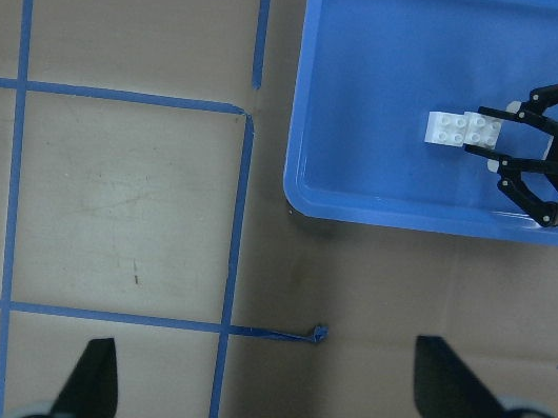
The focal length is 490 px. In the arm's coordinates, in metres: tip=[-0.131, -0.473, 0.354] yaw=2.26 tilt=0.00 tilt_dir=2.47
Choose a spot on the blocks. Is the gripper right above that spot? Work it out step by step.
Blocks: at (462, 128)
Going straight down, the gripper lands at: (241, 185)
Gap right in the image ≈ 0.223 m
Gap up in the image ≈ 0.058 m
Image right, in the arm's axes = (cos(yaw), sin(yaw)) = (cos(2.26), sin(2.26)) = (-0.636, 0.772)
Image up, in the arm's axes = (-sin(yaw), cos(yaw)) = (-0.772, -0.636)
Move = gap right · image right + gap up · image up = 0.223 · (-0.636, 0.772) + 0.058 · (-0.772, -0.636) = (-0.187, 0.135) m
New position = tip + move = (-0.131, -0.473) + (-0.187, 0.135) = (-0.318, -0.338) m
Distance to move = √((-0.187)² + 0.135²) = 0.231 m
Lined up (within 0.02 m)? 0.231 ≥ 0.02, so no
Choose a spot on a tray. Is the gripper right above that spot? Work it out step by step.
Tray: at (365, 72)
Going straight down, the gripper lands at: (241, 185)
Gap right in the image ≈ 0.129 m
Gap up in the image ≈ 0.118 m
Image right, in the arm's axes = (cos(yaw), sin(yaw)) = (cos(2.26), sin(2.26)) = (-0.636, 0.772)
Image up, in the arm's axes = (-sin(yaw), cos(yaw)) = (-0.772, -0.636)
Move = gap right · image right + gap up · image up = 0.129 · (-0.636, 0.772) + 0.118 · (-0.772, -0.636) = (-0.173, 0.025) m
New position = tip + move = (-0.131, -0.473) + (-0.173, 0.025) = (-0.304, -0.448) m
Distance to move = √((-0.173)² + 0.025²) = 0.175 m
Lined up (within 0.02 m)? 0.175 ≥ 0.02, so no
